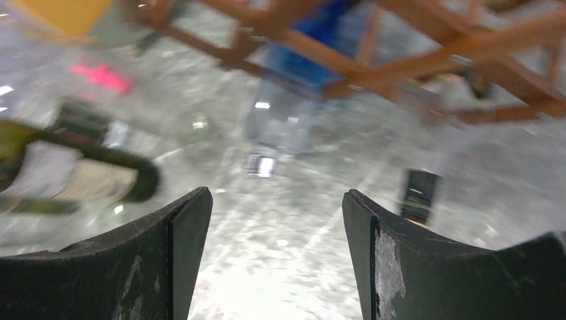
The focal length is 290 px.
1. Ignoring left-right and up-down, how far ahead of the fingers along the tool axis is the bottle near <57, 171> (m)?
0.096
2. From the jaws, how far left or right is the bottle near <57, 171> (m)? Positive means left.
0.231
